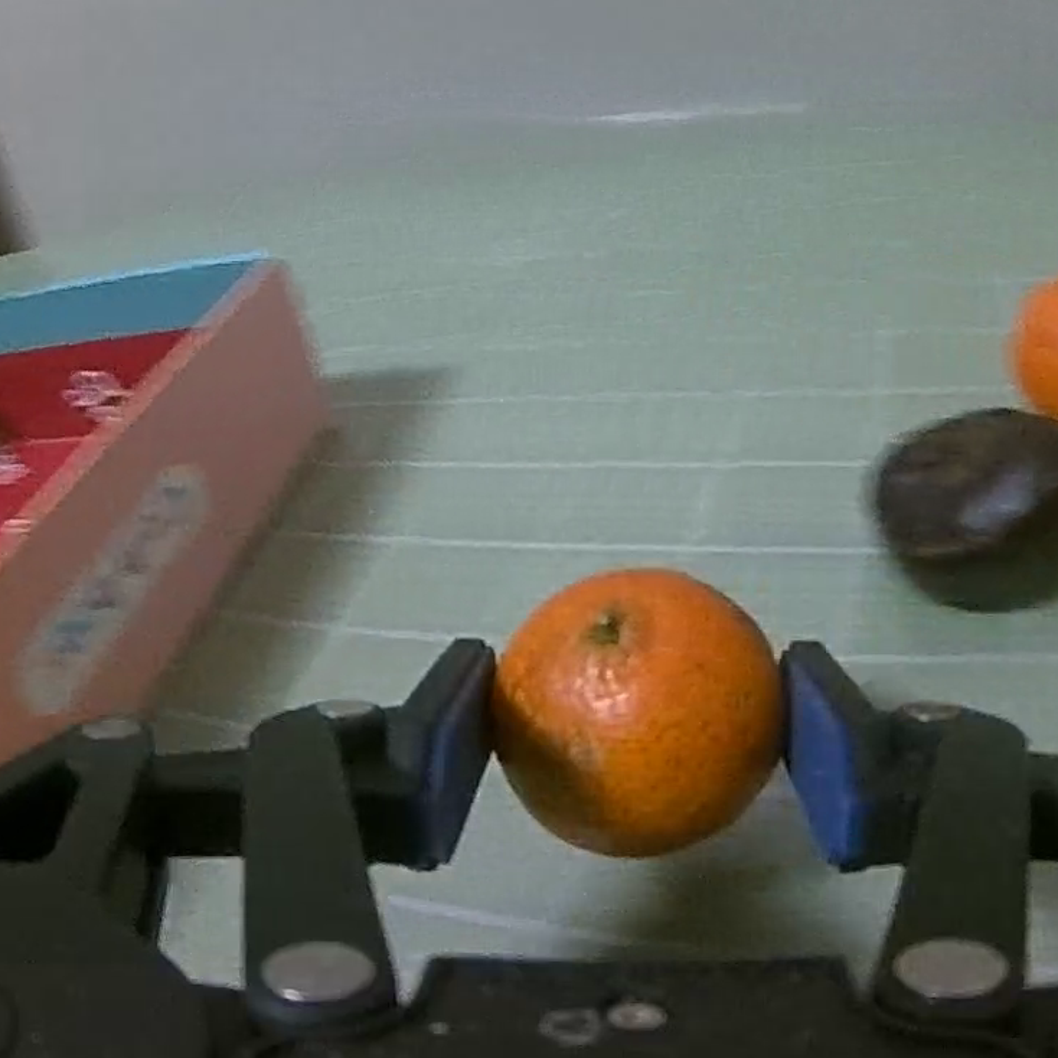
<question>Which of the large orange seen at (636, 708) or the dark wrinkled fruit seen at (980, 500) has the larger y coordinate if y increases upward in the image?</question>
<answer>the dark wrinkled fruit</answer>
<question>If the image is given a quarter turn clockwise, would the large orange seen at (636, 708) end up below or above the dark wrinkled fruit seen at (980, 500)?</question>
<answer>above</answer>
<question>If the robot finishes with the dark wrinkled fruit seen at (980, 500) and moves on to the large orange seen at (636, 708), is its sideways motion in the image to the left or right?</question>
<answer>left</answer>
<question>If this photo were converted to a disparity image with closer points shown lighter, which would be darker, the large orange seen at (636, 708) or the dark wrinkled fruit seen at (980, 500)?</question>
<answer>the dark wrinkled fruit</answer>
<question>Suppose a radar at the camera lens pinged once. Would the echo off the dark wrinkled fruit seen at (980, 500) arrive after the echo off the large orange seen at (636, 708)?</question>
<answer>yes</answer>
